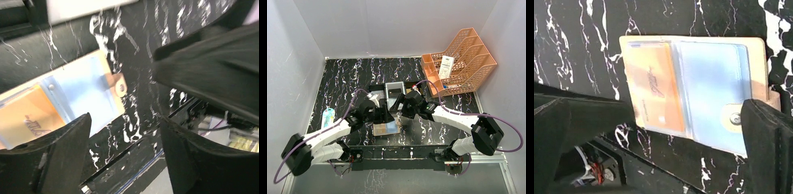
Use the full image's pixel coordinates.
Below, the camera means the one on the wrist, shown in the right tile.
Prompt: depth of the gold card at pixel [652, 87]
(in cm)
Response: 29.7

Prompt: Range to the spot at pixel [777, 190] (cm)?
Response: 10.4

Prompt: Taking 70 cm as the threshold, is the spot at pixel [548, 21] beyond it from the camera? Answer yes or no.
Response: no

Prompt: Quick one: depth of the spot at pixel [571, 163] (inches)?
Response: 18.0

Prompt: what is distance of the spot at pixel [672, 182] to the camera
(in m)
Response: 0.360

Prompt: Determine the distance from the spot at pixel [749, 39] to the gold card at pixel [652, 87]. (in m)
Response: 0.118

